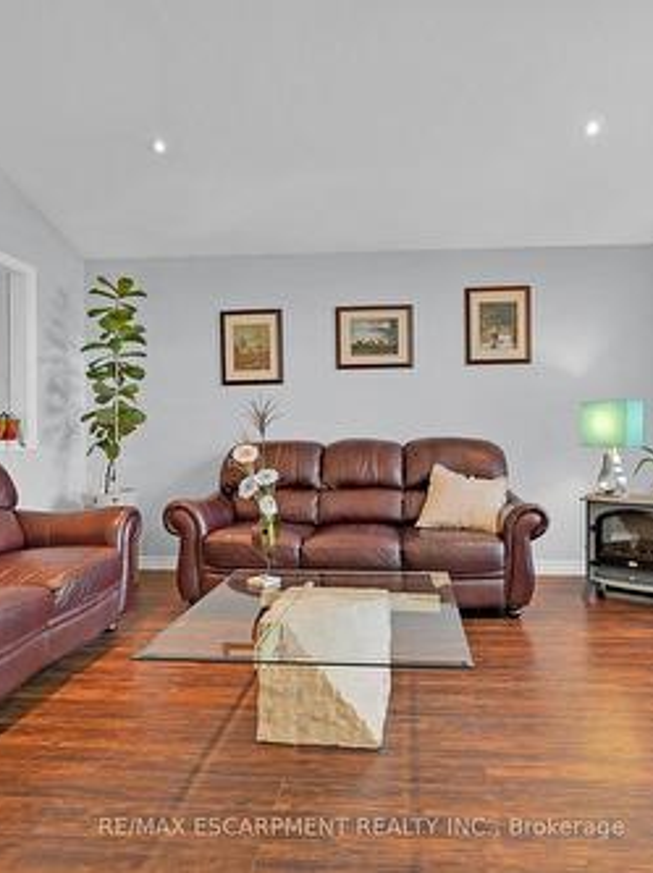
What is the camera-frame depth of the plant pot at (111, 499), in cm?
451.0
